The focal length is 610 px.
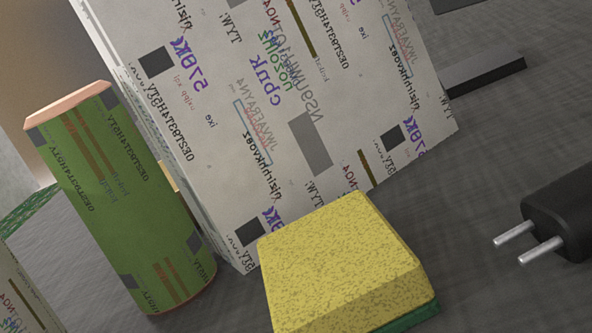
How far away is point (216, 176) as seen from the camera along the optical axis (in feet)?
1.13

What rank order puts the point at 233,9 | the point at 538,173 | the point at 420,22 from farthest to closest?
1. the point at 420,22
2. the point at 233,9
3. the point at 538,173

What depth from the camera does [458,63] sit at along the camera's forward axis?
515 mm

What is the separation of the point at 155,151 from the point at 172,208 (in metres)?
0.51

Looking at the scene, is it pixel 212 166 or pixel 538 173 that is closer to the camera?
pixel 538 173

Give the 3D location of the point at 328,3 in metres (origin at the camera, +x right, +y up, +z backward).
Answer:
(0.019, 0.095, -0.360)

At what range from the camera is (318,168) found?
1.209 feet

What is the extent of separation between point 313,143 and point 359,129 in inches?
1.28

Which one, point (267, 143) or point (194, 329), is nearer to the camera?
point (194, 329)

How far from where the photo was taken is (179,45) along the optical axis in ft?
1.07

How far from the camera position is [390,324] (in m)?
0.24

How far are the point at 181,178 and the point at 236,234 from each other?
0.154 feet

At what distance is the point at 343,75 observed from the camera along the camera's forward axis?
1.209ft

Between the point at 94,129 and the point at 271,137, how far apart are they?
0.320ft

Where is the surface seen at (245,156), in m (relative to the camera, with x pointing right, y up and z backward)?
(-0.029, 0.006, -0.349)

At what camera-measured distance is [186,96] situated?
33.2 centimetres

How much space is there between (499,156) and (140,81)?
201 mm

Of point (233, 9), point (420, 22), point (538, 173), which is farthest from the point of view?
point (420, 22)

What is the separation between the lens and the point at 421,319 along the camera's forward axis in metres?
0.24

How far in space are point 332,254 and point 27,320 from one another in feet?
0.53

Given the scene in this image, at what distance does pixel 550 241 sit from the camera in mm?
230

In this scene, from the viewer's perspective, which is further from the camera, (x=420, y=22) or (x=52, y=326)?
(x=420, y=22)

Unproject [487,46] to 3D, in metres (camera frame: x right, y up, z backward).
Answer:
(0.174, 0.109, -0.558)
